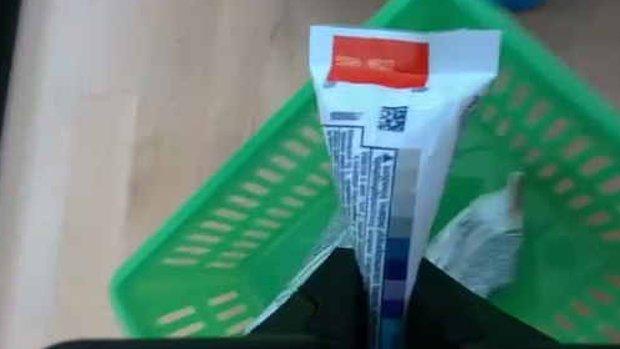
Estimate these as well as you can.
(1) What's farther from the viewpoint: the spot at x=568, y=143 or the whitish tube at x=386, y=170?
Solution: the spot at x=568, y=143
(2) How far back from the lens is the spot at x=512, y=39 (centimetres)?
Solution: 10.0cm
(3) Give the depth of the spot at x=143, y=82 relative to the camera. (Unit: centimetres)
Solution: 23.0cm
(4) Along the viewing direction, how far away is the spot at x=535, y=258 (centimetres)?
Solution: 13.8cm
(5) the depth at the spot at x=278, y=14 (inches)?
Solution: 7.9in
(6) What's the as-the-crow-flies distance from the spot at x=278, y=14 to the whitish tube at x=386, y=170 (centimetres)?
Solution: 15.2cm
